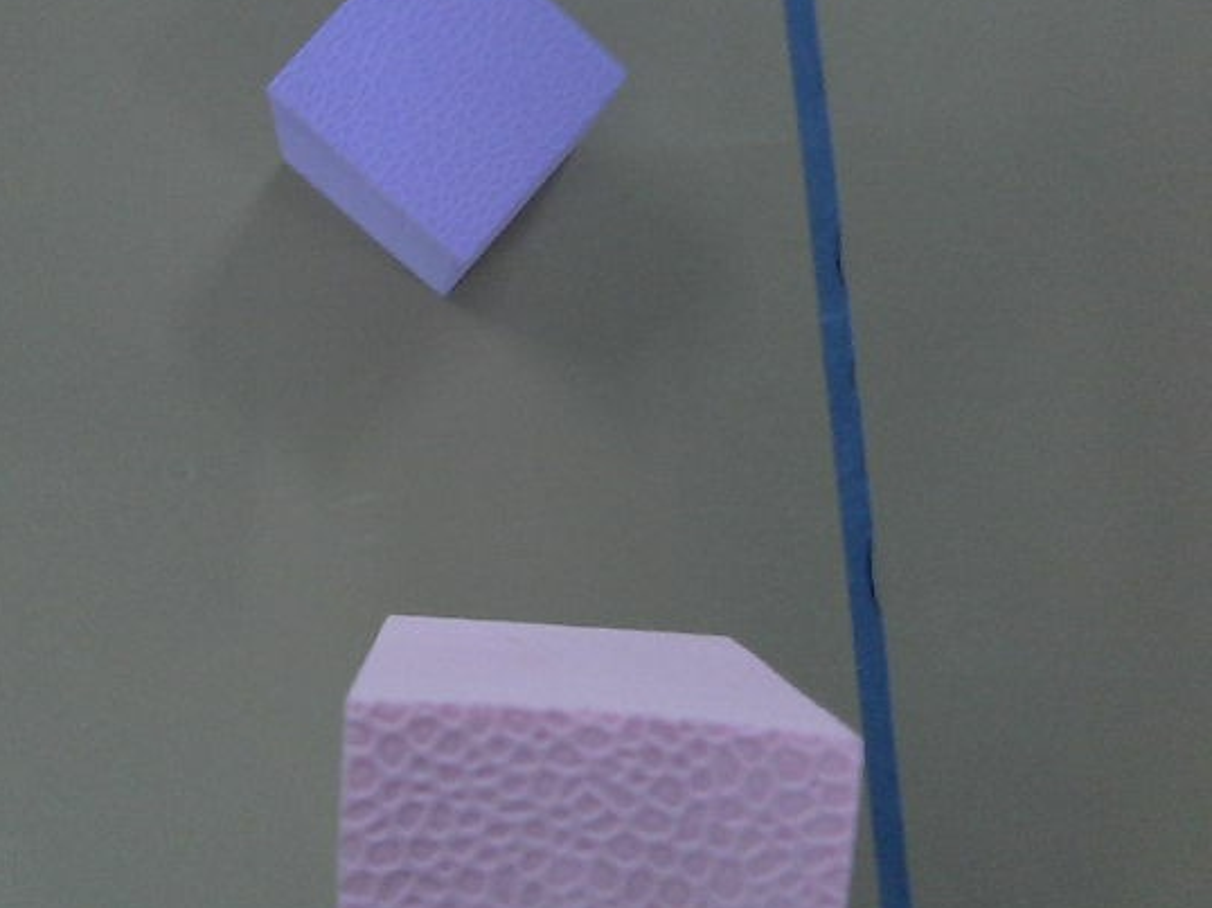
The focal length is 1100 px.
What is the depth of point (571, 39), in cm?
24.9
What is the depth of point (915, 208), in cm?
31.9
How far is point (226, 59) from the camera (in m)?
0.296
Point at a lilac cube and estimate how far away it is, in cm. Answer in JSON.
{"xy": [449, 84], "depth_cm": 24.5}
